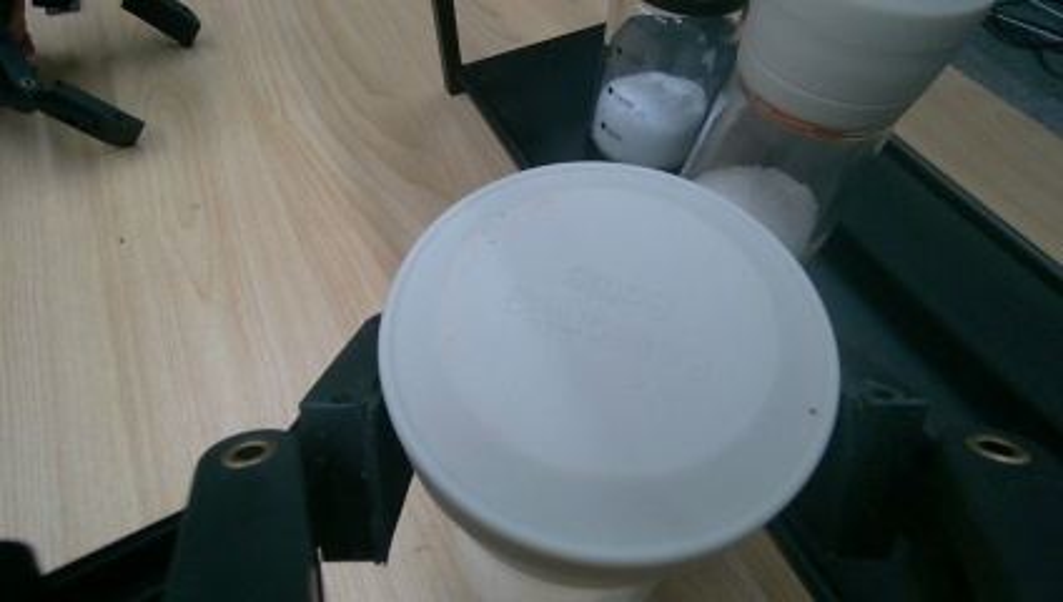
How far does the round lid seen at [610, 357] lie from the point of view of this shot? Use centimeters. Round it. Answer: That's 7 cm.
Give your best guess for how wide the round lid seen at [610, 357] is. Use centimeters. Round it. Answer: About 6 cm.
